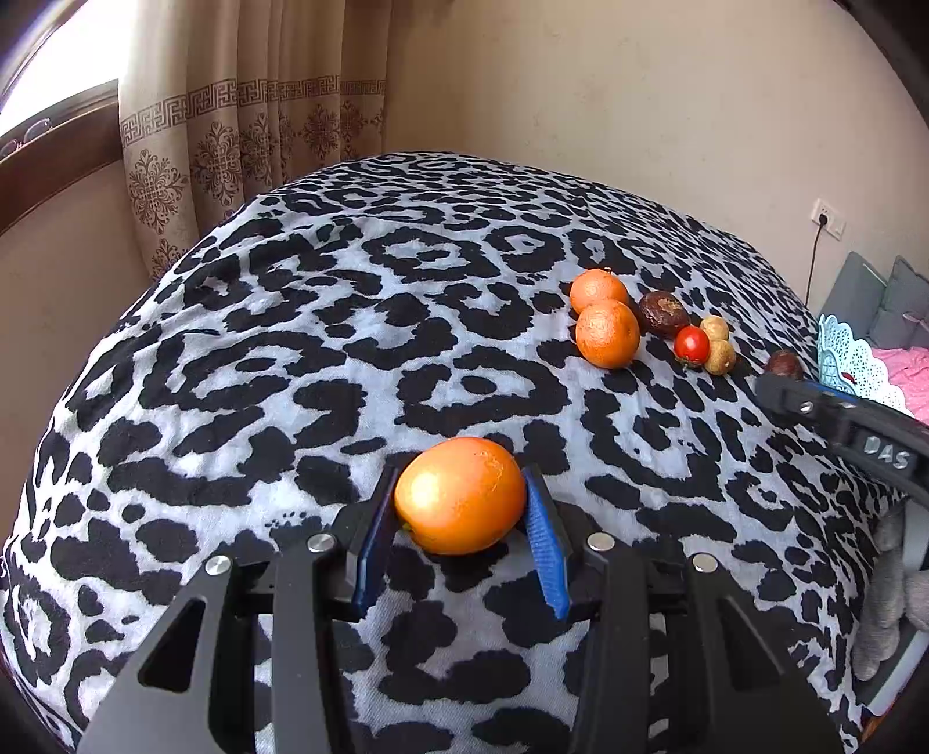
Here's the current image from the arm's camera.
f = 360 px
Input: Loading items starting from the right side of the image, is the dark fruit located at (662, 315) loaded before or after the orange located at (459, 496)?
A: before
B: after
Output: A
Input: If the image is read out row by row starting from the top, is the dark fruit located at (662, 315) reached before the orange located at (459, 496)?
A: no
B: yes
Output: B
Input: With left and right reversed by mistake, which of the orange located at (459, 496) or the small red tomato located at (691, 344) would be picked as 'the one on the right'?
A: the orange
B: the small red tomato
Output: A
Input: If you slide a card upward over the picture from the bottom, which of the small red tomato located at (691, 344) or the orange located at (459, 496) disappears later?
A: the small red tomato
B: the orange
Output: A
